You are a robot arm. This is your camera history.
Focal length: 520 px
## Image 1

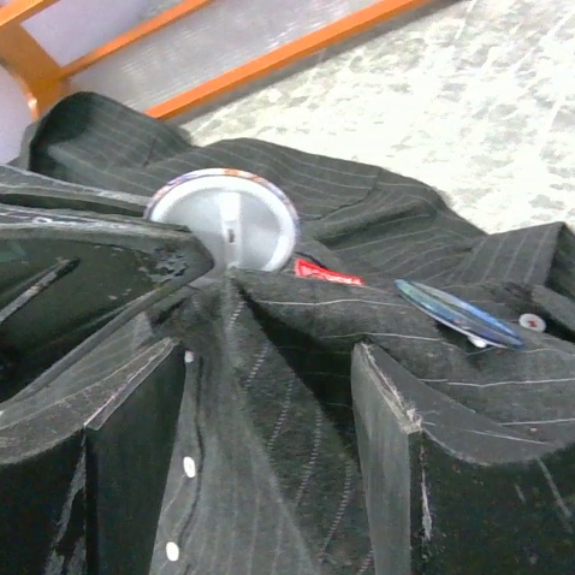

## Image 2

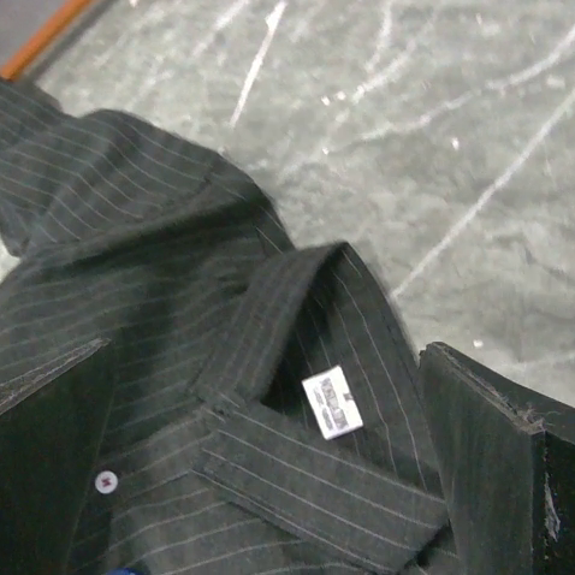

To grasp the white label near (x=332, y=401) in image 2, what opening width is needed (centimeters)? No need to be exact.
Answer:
approximately 2 centimeters
